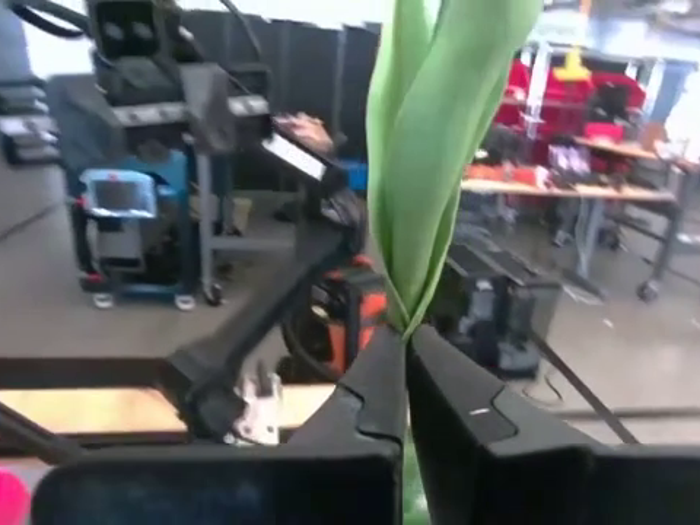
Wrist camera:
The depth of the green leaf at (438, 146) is 0.1 metres.
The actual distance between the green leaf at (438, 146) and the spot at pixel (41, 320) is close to 2.8 metres.
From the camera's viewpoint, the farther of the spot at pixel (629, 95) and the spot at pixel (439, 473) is the spot at pixel (629, 95).
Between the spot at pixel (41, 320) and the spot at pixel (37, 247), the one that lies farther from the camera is the spot at pixel (37, 247).
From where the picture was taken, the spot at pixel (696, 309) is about 3.2 metres away.
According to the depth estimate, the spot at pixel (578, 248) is 3.6 metres from the camera.
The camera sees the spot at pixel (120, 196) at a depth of 2.4 metres.
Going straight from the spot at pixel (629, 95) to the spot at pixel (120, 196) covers 3.9 metres.
